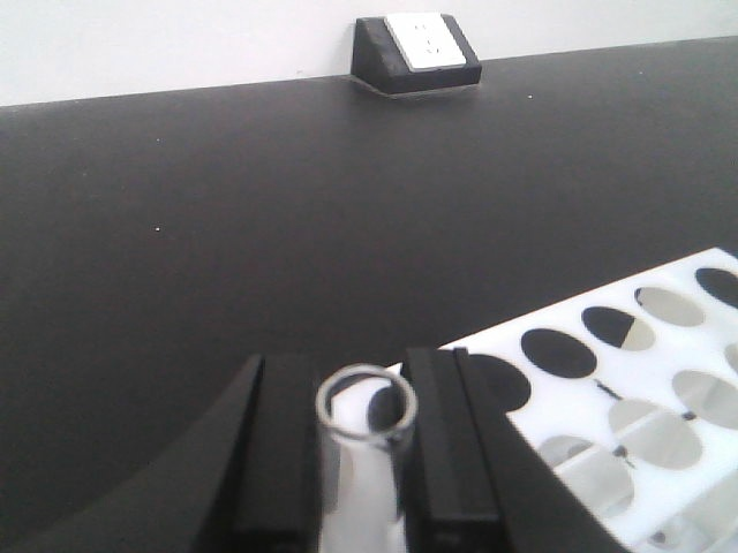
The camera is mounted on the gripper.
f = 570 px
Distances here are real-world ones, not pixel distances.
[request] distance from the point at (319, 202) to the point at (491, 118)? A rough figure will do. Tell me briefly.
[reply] Roughly 29 cm.
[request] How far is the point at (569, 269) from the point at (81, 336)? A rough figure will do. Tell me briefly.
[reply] My estimate is 31 cm.
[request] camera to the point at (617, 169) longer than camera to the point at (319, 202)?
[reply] Yes.
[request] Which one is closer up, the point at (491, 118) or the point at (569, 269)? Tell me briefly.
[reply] Looks like the point at (569, 269).
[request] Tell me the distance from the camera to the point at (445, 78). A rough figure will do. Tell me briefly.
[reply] I'd estimate 71 cm.
